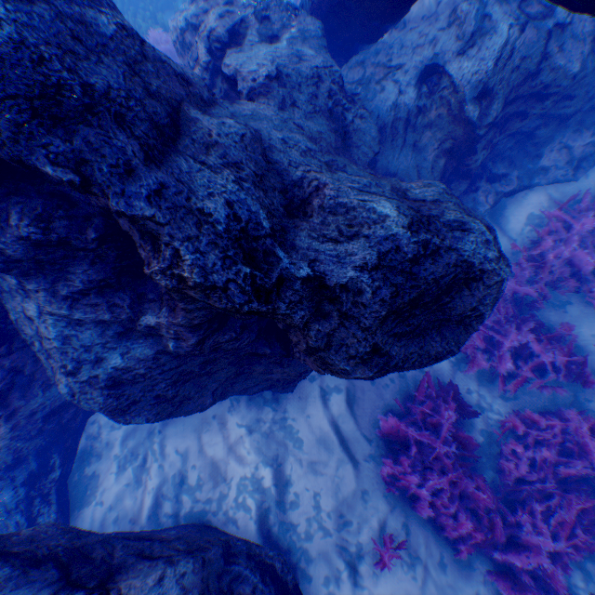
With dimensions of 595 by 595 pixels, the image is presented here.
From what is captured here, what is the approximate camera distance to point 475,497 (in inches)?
176

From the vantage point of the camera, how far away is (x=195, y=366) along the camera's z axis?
3.75 metres

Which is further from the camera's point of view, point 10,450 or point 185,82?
point 10,450

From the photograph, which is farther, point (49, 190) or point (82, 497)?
point (82, 497)

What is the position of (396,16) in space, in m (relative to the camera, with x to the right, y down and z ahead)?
(1.39, -3.96, 4.19)

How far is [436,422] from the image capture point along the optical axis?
4887 millimetres

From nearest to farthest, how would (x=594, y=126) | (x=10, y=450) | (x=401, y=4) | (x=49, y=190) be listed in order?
(x=49, y=190), (x=401, y=4), (x=10, y=450), (x=594, y=126)

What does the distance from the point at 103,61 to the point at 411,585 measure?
265 inches

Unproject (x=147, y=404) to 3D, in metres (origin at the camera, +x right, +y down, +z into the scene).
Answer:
(-1.91, 1.37, 3.79)

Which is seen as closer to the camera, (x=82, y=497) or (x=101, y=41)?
(x=101, y=41)

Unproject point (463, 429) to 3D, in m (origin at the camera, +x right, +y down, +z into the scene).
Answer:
(2.97, 2.37, 5.33)

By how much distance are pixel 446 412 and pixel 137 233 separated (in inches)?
204

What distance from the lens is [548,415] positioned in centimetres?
513

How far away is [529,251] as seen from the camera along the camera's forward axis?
6.09 m

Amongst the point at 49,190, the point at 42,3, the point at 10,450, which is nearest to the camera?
the point at 42,3

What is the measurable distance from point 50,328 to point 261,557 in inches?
146

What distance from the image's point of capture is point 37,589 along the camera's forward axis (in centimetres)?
246

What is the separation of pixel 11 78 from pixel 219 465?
5289mm

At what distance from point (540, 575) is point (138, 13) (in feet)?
58.9

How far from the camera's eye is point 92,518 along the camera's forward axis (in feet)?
16.4

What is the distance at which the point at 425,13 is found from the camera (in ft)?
19.4

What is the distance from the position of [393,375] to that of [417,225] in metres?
3.85

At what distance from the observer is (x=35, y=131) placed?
2029 millimetres
